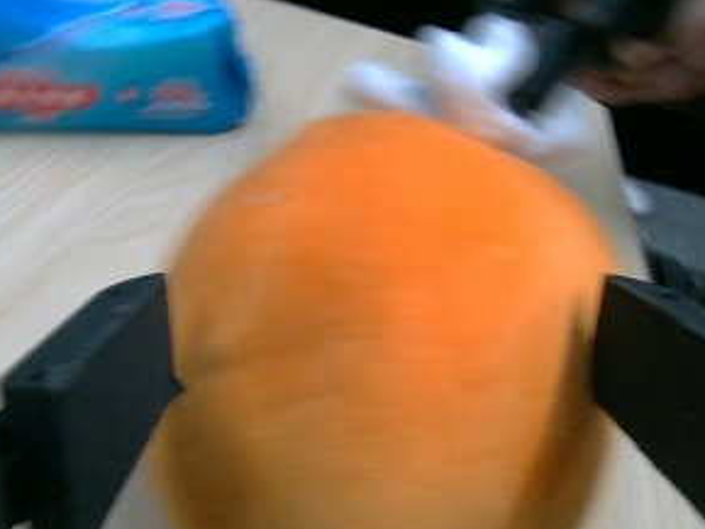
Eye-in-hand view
1. Less than 70 millimetres between the lens and the spot at pixel (572,110)? Return a boolean.
false
2. The spot at pixel (293,279) — depth in mm?
86
3. Next: the spot at pixel (701,93) or the spot at pixel (508,359), which is closer to the camera?
spot at pixel (508,359)
